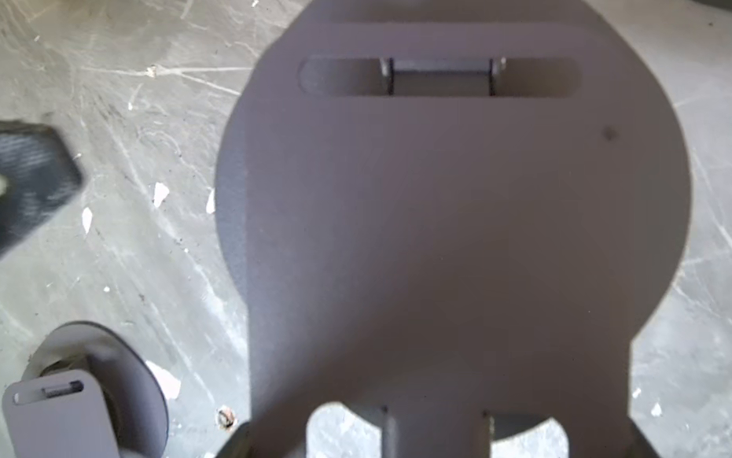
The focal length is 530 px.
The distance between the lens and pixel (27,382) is 0.283 meters.
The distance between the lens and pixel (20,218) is 0.133 meters.
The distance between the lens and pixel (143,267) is 0.274 meters.
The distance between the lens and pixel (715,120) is 0.185 meters.
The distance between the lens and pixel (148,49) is 0.251 meters.
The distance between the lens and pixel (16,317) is 0.302 meters.
